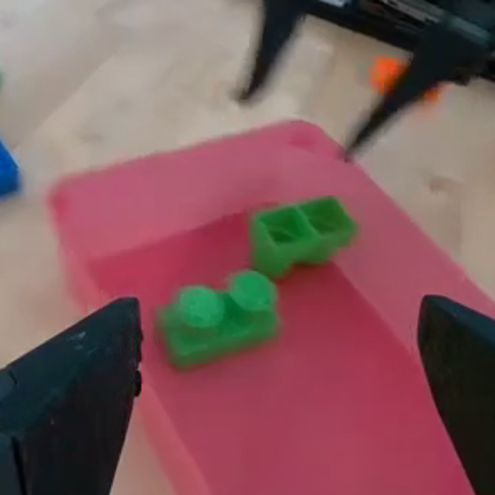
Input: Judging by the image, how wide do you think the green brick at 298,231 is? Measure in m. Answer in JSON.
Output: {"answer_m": 0.039}
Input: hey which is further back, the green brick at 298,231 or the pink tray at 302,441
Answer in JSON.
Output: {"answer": "green brick"}
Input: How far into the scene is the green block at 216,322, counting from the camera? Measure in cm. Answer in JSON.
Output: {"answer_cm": 28.3}
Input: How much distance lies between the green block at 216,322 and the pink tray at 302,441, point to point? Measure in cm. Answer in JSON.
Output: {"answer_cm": 7.7}
